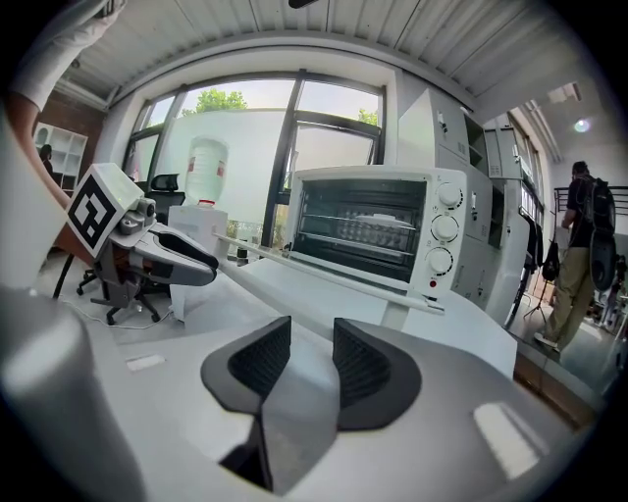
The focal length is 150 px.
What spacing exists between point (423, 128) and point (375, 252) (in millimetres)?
944

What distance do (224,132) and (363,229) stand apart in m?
1.770

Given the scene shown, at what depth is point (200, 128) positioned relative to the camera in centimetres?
119.6

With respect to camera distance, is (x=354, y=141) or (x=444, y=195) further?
(x=354, y=141)

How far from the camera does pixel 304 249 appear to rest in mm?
426

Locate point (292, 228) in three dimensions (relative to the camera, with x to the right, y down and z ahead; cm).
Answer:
(-4.8, -4.9, 42.5)

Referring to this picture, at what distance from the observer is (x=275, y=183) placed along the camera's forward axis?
121.5 cm

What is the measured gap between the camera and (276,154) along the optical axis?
3.875 ft

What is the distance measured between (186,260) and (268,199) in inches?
46.77

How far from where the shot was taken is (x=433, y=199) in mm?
228

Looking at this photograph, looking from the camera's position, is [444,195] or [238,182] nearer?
[444,195]

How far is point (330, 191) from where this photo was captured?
408mm

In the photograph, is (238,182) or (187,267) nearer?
(187,267)

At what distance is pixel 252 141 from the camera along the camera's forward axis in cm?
123.8

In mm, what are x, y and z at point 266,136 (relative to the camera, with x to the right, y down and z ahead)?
(-420, -1064, 1233)

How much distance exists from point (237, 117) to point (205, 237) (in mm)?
1389

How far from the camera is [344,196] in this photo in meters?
0.387

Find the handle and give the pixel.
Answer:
(341, 281)
